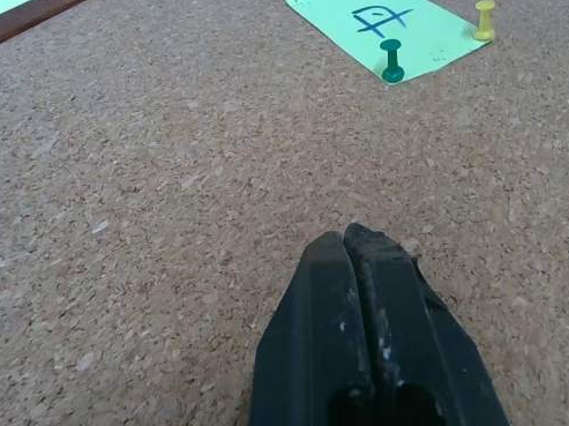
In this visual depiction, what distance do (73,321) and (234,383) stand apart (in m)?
0.039

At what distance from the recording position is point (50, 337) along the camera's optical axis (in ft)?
0.322

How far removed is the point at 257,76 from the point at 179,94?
27 mm

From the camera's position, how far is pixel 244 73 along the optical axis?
161 millimetres

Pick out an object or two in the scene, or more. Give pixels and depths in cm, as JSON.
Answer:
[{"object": "green pushpin", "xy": [391, 60], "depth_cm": 15.1}, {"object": "yellow pushpin", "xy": [484, 20], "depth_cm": 16.2}]

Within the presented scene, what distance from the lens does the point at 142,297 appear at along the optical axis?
0.103m

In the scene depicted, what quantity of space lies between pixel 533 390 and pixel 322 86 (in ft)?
0.358

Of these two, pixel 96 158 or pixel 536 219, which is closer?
pixel 536 219

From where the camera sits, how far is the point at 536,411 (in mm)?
81

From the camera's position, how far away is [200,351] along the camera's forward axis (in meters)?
0.094

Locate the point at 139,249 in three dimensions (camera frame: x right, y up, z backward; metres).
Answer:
(-0.035, -0.009, -0.112)

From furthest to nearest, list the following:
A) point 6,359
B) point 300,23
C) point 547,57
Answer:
point 300,23, point 547,57, point 6,359

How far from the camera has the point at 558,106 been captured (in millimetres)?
139

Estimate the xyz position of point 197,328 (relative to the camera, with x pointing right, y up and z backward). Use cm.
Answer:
(-1.8, -2.4, -9.7)

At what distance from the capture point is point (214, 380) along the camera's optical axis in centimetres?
9.0

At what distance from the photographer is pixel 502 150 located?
12.7cm

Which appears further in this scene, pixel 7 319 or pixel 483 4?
pixel 483 4

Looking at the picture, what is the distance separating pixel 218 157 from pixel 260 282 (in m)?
0.045
